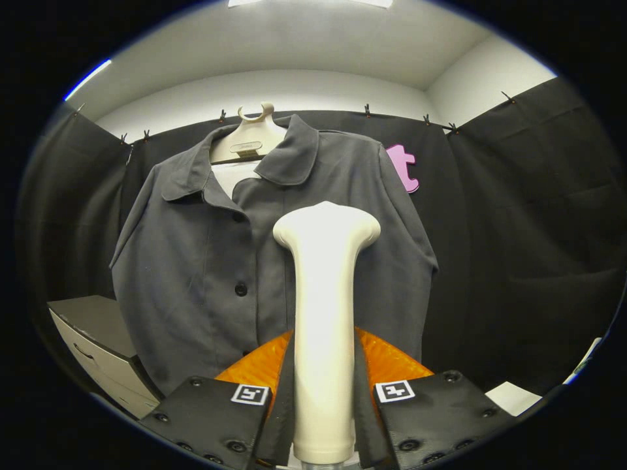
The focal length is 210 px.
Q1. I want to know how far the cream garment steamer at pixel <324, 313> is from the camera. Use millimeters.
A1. Looking through the camera, the cream garment steamer at pixel <324, 313> is about 112 mm away.

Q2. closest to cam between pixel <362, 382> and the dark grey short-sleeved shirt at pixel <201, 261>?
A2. Looking at pixel <362, 382> and the dark grey short-sleeved shirt at pixel <201, 261>, what sits nearer the lens is pixel <362, 382>.

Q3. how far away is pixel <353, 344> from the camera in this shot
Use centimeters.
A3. Measured from the camera, pixel <353, 344> is 10.3 cm away.

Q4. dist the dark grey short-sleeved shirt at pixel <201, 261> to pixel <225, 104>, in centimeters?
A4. The 3D distance between the dark grey short-sleeved shirt at pixel <201, 261> and pixel <225, 104> comes to 136.2 cm.

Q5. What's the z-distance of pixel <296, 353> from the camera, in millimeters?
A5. The distance from the camera to pixel <296, 353> is 98 mm.

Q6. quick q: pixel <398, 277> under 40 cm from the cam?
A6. Yes.

